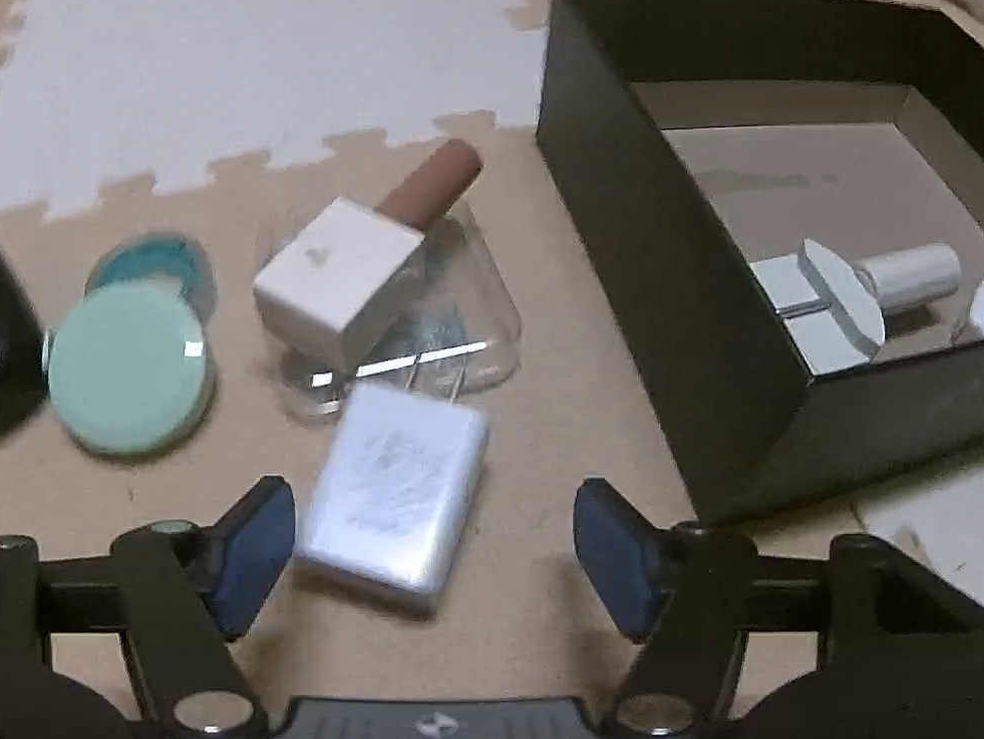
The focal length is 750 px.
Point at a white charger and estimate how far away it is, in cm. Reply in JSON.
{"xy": [393, 501], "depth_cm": 16.4}
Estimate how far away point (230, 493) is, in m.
0.193
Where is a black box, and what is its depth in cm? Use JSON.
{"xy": [687, 270], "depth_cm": 17.9}
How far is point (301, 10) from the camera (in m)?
0.368
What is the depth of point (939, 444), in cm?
18.0
